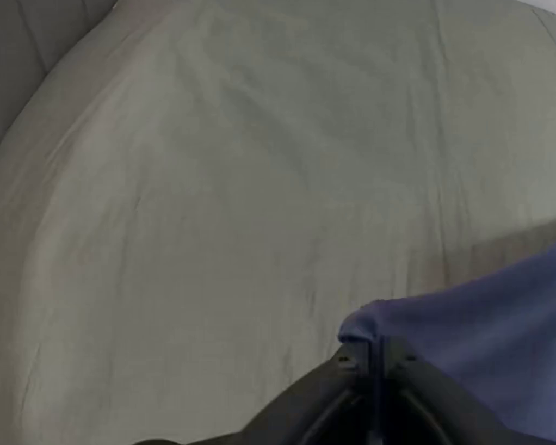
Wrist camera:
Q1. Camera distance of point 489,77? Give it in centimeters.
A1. 29.5 centimeters.

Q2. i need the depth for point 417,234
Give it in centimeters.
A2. 21.0 centimeters.

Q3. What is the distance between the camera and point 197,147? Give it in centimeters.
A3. 27.5 centimeters.

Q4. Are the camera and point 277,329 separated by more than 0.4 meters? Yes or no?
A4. No.

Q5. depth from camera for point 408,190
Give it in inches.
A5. 9.0 inches.

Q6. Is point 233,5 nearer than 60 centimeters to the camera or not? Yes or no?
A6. Yes.

